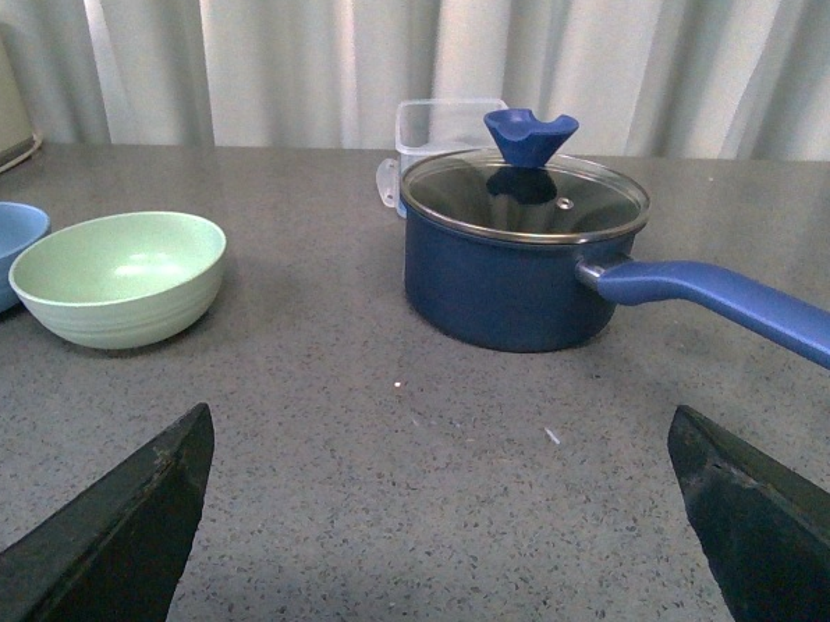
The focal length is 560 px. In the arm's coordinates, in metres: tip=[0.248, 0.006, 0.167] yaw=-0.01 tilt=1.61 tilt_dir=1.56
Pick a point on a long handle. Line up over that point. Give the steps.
Long handle: at (794, 323)
Spot straight below the gripper: below the picture
Offset right in the picture ≈ 0.167 m
Offset up in the picture ≈ 0.126 m
Picture right, in the arm's axes = (cos(yaw), sin(yaw)) = (cos(-0.01), sin(-0.01)) = (1.000, -0.010)
Picture up, in the arm's axes = (-sin(yaw), cos(yaw)) = (0.010, 1.000)
Move = offset right × picture right + offset up × picture up = 0.167 × (1.000, -0.010) + 0.126 × (0.010, 1.000) = (0.168, 0.124) m
Goal = tip + move = (0.248, 0.006) + (0.168, 0.124) = (0.416, 0.130) m
Distance to move = √(0.168² + 0.124²) = 0.209 m
Lined up before the move (within 0.02 m)? 0.209 ≥ 0.02, so no
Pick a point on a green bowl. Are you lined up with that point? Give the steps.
Green bowl: at (126, 280)
Spot straight below the gripper: below the picture
Offset right in the picture ≈ -0.214 m
Offset up in the picture ≈ 0.309 m
Picture right, in the arm's axes = (cos(yaw), sin(yaw)) = (cos(-0.01), sin(-0.01)) = (1.000, -0.010)
Picture up, in the arm's axes = (-sin(yaw), cos(yaw)) = (0.010, 1.000)
Move = offset right × picture right + offset up × picture up = -0.214 × (1.000, -0.010) + 0.309 × (0.010, 1.000) = (-0.211, 0.311) m
Goal = tip + move = (0.248, 0.006) + (-0.211, 0.311) = (0.037, 0.317) m
Distance to move = √((-0.211)² + 0.311²) = 0.376 m
Lined up (within 0.02 m)? 0.376 ≥ 0.02, so no
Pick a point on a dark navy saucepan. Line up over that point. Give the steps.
Dark navy saucepan: at (518, 240)
Spot straight below the gripper: below the picture
Offset right in the picture ≈ 0.068 m
Offset up in the picture ≈ 0.224 m
Picture right, in the arm's axes = (cos(yaw), sin(yaw)) = (cos(-0.01), sin(-0.01)) = (1.000, -0.010)
Picture up, in the arm's axes = (-sin(yaw), cos(yaw)) = (0.010, 1.000)
Move = offset right × picture right + offset up × picture up = 0.068 × (1.000, -0.010) + 0.224 × (0.010, 1.000) = (0.070, 0.223) m
Goal = tip + move = (0.248, 0.006) + (0.070, 0.223) = (0.318, 0.229) m
Distance to move = √(0.070² + 0.223²) = 0.234 m
Lined up before the move (within 0.02 m)? 0.234 ≥ 0.02, so no
